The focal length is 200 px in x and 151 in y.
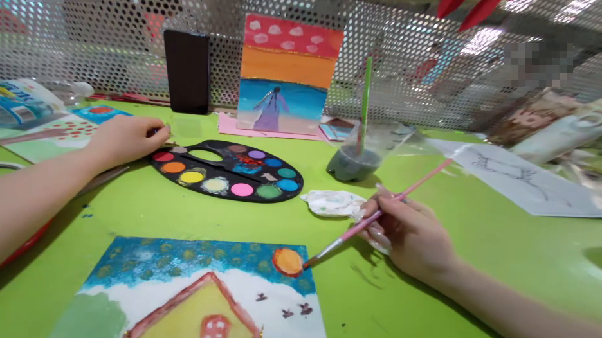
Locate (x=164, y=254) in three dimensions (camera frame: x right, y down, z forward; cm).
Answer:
(-11.5, 9.7, 14.3)

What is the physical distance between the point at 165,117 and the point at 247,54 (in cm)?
20.8

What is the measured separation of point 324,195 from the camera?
0.869 feet

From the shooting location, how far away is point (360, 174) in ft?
1.055

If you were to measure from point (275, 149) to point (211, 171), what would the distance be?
134 mm

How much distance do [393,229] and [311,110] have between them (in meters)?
0.329

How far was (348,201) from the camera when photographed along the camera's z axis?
0.260 m

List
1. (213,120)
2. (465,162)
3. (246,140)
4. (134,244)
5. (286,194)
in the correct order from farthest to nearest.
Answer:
(465,162)
(213,120)
(246,140)
(286,194)
(134,244)

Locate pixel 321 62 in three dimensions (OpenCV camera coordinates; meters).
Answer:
(0.030, -0.252, 0.421)

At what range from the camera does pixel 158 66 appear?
0.391 m

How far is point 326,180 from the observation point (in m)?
0.324

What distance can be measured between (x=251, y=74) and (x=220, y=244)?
1.235 ft

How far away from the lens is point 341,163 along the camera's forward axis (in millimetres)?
324

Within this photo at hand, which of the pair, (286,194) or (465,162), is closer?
(286,194)

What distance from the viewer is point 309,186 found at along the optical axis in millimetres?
298

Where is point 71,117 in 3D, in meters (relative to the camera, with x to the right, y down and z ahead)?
(-0.370, -0.116, 0.275)

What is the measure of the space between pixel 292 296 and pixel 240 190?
0.504 feet

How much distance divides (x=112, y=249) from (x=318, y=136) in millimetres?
413

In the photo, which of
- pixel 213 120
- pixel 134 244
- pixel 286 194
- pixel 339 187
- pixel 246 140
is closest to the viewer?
pixel 134 244

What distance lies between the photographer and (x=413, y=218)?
186 mm

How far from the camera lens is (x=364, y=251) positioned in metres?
0.221

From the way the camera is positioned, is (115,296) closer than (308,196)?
Yes

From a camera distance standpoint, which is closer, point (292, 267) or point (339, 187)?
point (292, 267)
